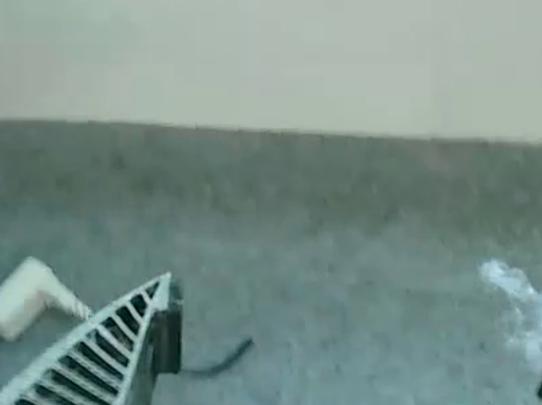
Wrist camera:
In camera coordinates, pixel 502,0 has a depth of 43 cm.
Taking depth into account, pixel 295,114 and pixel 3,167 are 24 cm apart.
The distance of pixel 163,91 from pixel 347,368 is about 26 cm.
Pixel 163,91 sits 49 cm from the camera.
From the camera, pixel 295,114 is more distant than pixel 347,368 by 10 cm.
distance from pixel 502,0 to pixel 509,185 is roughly 16 cm
